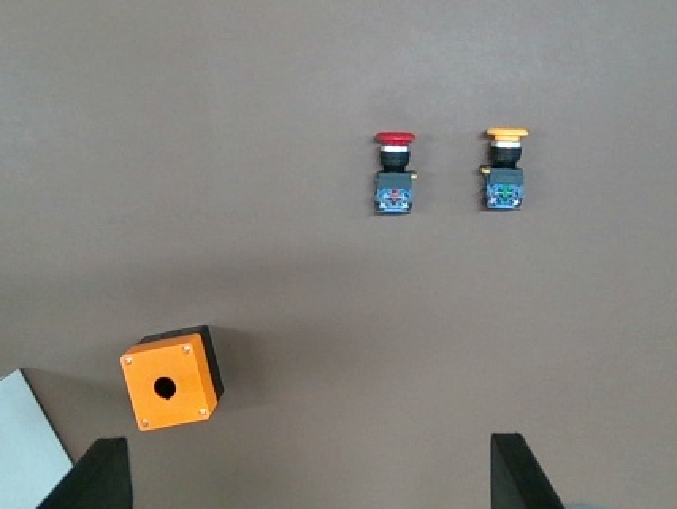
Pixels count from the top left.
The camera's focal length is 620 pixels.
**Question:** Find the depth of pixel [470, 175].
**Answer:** It's roughly 60.8 cm from the lens.

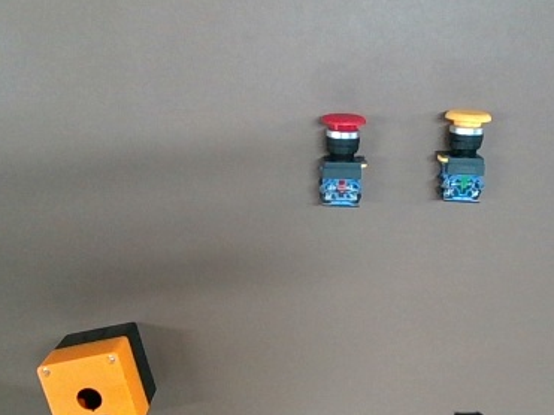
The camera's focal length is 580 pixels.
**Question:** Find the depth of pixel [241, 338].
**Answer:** It's roughly 56.2 cm from the lens.

